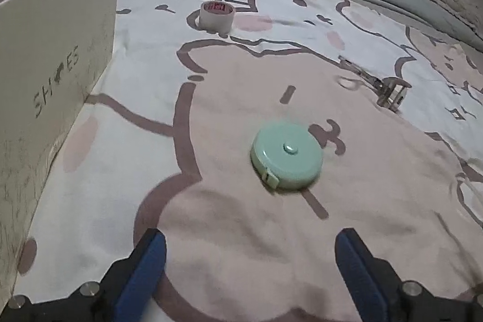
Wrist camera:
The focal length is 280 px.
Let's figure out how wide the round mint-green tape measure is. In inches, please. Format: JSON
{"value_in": 2.0}
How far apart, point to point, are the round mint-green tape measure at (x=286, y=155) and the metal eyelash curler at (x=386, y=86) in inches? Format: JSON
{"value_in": 7.2}
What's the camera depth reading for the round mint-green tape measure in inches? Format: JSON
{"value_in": 7.1}
